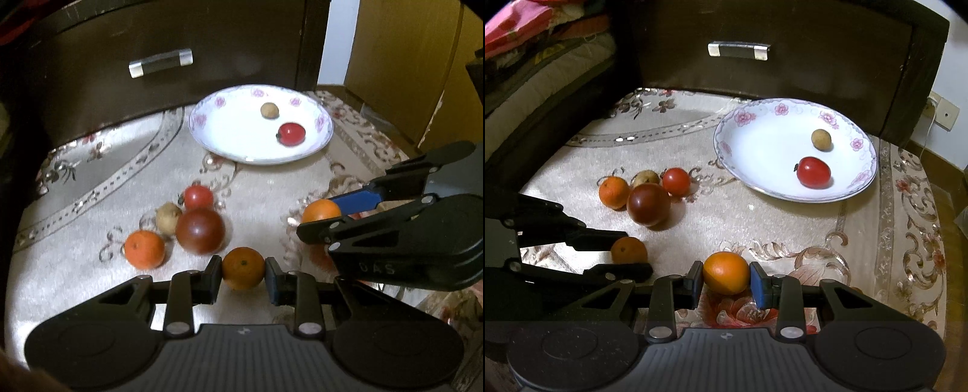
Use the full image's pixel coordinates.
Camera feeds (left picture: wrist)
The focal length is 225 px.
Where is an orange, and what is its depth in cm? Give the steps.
Location: (243, 267)
Edge pixels: (243, 246), (243, 289)
Size in pixels = 289 - 246 = 43 px
Actual size ≈ 2.8 cm
Distance = focal length · actual size / size in pixels = 225 · 2.8 / 43 = 14.7 cm
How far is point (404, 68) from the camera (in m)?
0.483
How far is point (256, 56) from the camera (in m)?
0.293
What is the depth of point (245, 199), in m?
0.226
